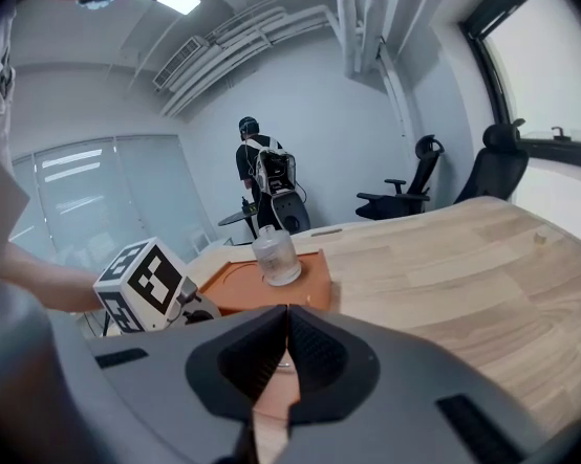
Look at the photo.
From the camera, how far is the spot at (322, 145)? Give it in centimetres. ~164.5 centimetres
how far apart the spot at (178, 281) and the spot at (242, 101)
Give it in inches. ~95.3 inches
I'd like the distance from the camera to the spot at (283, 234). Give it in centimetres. ~25.6 centimetres
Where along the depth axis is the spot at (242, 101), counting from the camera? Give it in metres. ~1.687 metres
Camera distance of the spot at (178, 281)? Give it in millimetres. ~158 millimetres
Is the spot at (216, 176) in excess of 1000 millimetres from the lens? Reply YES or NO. YES
